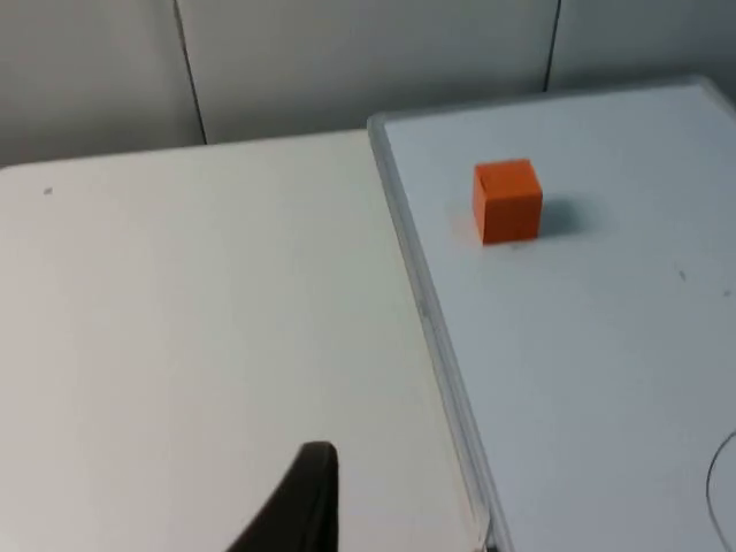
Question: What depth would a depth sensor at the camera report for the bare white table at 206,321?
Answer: 587mm

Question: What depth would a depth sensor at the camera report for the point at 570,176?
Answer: 698mm

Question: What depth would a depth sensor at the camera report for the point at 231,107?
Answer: 808mm

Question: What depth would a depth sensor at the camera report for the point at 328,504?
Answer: 92mm

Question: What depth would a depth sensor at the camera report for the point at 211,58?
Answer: 765mm

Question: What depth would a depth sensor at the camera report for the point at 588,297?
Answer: 580mm

